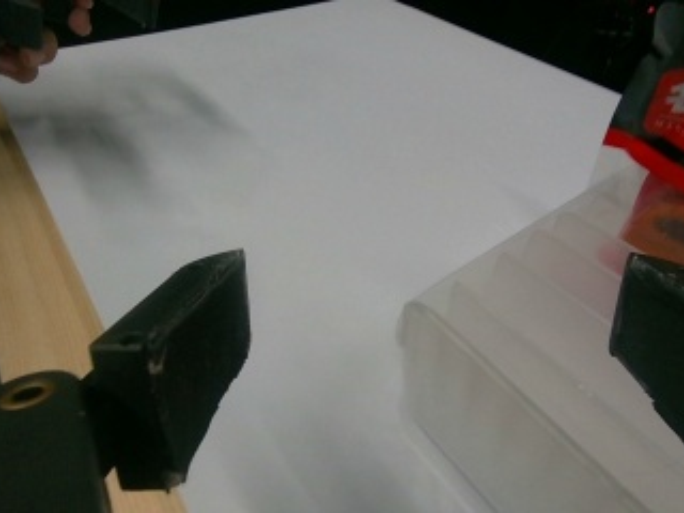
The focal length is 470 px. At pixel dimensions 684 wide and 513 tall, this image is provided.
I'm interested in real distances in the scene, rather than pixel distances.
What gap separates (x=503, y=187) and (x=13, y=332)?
0.33 metres

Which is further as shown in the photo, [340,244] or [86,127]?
[86,127]

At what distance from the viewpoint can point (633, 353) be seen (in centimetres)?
8.6

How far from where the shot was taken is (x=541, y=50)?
4.941 ft

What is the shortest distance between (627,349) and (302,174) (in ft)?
0.97

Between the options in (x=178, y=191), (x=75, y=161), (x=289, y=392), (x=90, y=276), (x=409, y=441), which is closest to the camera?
(x=409, y=441)

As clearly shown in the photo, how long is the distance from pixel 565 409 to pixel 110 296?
24.2 centimetres

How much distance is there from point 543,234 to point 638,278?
13.3cm

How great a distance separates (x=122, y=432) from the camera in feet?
0.22

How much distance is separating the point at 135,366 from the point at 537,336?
0.546 ft

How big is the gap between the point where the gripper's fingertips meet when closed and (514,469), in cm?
7.6

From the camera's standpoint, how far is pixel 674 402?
75mm

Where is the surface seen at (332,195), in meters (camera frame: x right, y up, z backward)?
(-0.006, 0.044, -0.338)

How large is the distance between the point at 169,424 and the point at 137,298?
222 mm

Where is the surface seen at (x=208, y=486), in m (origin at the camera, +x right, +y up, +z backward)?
(-0.055, -0.095, -0.195)

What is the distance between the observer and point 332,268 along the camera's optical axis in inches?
11.19

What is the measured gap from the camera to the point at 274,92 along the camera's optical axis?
457 millimetres

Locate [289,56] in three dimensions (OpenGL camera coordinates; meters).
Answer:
(-0.057, 0.221, -0.519)

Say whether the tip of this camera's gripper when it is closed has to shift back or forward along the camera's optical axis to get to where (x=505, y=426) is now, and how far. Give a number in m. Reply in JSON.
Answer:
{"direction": "forward", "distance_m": 0.023}

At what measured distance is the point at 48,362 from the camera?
25.7cm

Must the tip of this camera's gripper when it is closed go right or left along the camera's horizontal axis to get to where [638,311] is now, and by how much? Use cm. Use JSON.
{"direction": "right", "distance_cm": 3.8}

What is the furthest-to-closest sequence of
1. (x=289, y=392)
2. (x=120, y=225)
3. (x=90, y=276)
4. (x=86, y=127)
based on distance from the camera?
(x=86, y=127) > (x=120, y=225) > (x=90, y=276) > (x=289, y=392)

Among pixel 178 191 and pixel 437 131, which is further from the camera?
pixel 437 131

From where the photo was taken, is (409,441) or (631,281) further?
(409,441)

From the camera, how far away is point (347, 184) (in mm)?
346

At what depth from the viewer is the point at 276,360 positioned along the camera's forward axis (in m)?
0.24

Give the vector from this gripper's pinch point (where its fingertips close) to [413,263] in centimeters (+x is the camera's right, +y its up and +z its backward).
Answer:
(2.6, 0.4, -17.4)
